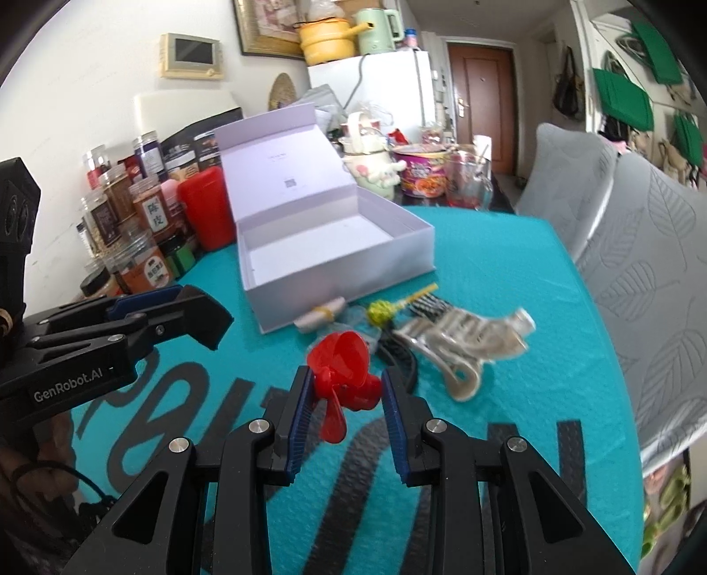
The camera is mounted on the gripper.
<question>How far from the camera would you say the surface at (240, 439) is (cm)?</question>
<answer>7cm</answer>
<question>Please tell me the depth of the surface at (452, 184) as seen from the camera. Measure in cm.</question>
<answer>42cm</answer>
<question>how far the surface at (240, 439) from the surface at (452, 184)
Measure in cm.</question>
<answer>48cm</answer>
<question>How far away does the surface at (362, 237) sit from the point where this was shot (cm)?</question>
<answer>41cm</answer>
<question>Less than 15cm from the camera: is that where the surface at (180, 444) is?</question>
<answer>yes</answer>
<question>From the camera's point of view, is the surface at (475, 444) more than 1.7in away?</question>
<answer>yes</answer>
